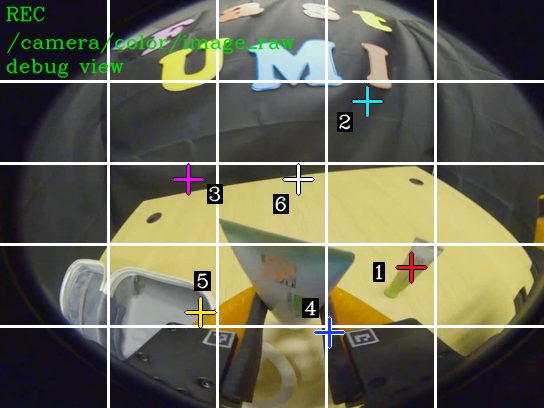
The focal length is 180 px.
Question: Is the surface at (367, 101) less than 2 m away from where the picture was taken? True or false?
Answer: true

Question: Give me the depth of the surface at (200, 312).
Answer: approximately 0.213 m

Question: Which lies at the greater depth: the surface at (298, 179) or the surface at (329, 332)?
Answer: the surface at (298, 179)

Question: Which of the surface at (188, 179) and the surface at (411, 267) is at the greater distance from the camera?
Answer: the surface at (188, 179)

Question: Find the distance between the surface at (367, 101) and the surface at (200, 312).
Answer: approximately 1.020 m

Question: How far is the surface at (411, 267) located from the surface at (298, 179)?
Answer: approximately 0.499 m

